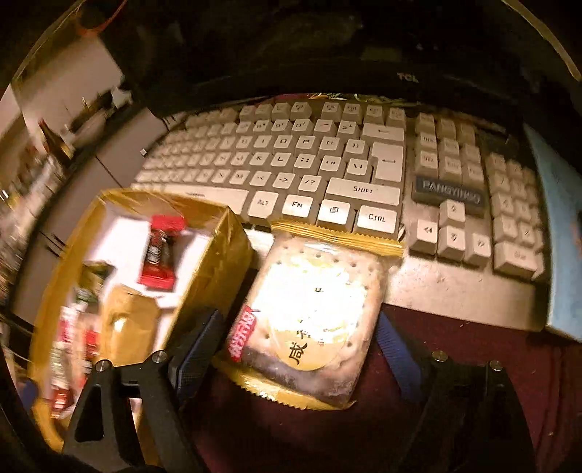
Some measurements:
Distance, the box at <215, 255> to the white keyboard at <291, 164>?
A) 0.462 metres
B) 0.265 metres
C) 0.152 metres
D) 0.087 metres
D)
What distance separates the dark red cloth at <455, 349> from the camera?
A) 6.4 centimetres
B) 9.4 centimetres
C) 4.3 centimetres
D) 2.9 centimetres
B)
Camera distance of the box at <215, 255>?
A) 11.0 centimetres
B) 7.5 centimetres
A)
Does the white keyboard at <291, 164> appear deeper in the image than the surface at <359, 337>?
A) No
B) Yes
B)
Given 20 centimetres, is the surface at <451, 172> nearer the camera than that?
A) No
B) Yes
B)
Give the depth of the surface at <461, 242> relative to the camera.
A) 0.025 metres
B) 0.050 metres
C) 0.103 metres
C)
